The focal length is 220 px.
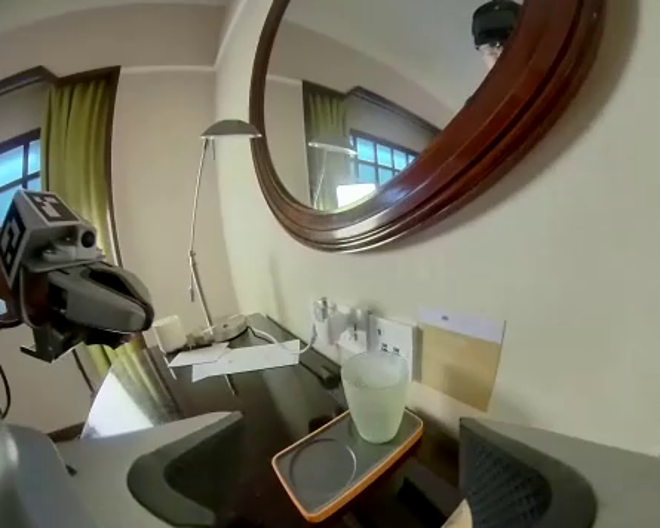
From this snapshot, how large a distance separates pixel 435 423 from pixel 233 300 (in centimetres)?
136.4

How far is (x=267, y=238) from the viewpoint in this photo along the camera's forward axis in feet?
2.31

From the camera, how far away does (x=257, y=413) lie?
12.50 inches

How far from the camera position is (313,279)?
49.2 cm

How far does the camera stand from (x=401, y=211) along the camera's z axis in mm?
247

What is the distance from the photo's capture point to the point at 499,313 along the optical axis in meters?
0.18

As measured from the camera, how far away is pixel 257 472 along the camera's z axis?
0.20 metres

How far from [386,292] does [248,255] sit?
75.9 cm

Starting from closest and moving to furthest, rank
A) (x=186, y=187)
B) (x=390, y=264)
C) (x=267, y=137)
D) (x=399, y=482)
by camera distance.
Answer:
(x=399, y=482) → (x=390, y=264) → (x=267, y=137) → (x=186, y=187)

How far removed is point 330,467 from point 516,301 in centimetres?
27.1

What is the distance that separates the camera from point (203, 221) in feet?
4.15

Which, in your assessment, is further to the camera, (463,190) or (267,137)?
(267,137)

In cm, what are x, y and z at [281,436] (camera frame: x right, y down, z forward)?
(-7.8, 24.6, 26.3)

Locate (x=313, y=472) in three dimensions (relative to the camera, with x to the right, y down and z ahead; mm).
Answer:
(-25, 232, 186)

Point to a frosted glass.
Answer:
(377, 395)

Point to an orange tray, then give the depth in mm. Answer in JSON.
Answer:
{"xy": [313, 487], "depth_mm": 166}

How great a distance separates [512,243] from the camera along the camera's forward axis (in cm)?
17.0

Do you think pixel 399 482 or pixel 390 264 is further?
pixel 390 264

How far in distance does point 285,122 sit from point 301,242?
321 millimetres
